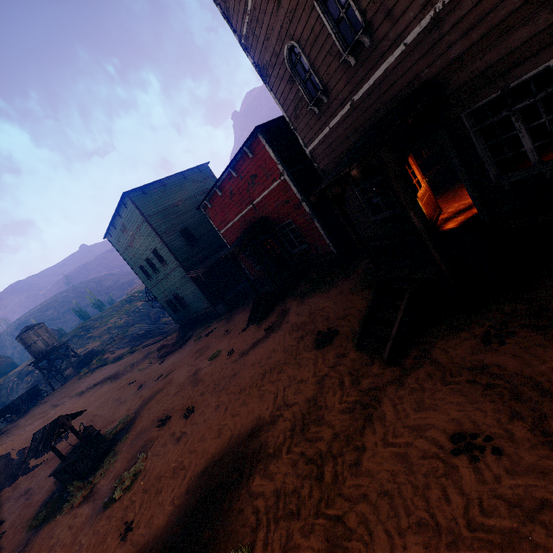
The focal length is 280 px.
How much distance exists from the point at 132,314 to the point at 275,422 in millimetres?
43866

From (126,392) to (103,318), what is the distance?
113ft

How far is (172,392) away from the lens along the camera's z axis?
41.1ft

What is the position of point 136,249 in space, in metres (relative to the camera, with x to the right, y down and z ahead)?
(-11.77, -2.28, 23.17)

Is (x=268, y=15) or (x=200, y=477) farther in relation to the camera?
(x=268, y=15)

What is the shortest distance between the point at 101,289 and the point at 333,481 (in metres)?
81.8

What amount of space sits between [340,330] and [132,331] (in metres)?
36.7

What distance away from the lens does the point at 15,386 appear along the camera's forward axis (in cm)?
3753

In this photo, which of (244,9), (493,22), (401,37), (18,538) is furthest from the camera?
(18,538)

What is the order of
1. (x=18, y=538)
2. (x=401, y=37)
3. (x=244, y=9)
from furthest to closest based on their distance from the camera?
1. (x=18, y=538)
2. (x=244, y=9)
3. (x=401, y=37)

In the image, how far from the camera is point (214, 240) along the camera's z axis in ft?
75.2

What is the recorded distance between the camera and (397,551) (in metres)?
3.10

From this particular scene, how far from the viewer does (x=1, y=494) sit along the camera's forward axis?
48.0ft

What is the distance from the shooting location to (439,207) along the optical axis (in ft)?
27.8

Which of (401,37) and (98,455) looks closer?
(401,37)

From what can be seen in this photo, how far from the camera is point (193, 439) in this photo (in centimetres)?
789

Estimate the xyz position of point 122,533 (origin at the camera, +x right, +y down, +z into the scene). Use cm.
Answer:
(-345, 575, 618)

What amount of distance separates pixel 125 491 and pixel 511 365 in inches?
377

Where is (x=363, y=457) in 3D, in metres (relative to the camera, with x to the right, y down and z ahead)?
(1.35, 2.82, 4.30)

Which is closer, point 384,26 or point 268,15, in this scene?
point 384,26

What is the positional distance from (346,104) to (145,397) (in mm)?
16036

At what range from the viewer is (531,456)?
10.2ft

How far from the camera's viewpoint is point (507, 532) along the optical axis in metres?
2.73
